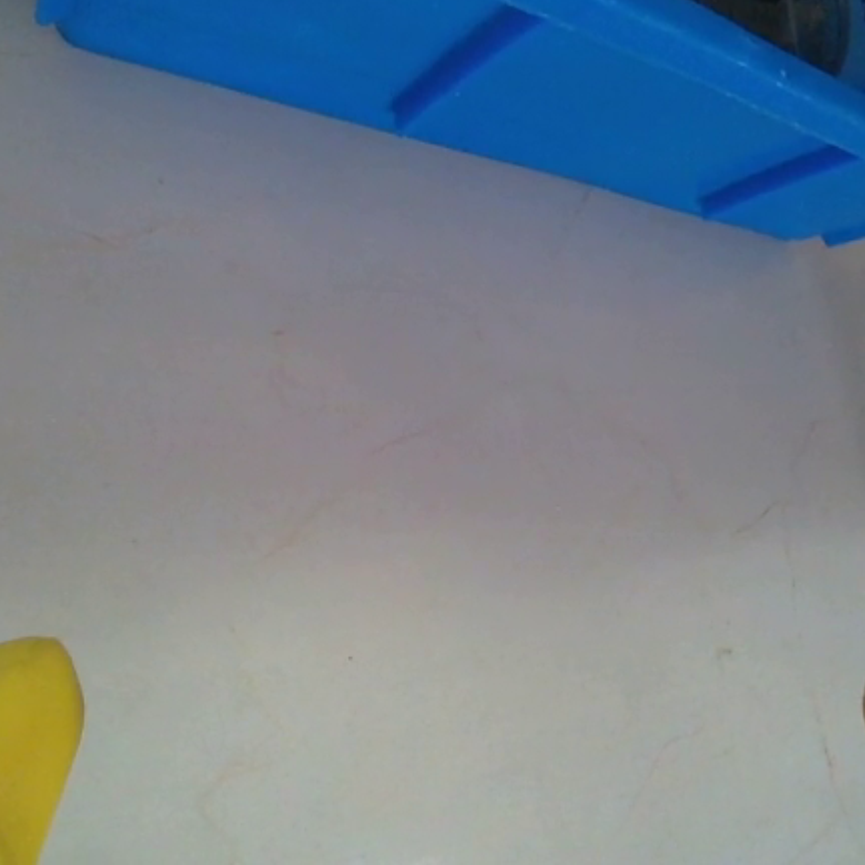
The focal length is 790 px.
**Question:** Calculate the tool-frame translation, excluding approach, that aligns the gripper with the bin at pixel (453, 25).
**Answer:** Go 4 millimetres to the left and 68 millimetres up.

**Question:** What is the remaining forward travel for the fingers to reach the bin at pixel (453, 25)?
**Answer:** It's 138 millimetres.

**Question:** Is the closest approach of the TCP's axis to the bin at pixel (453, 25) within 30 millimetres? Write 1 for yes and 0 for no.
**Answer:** 0

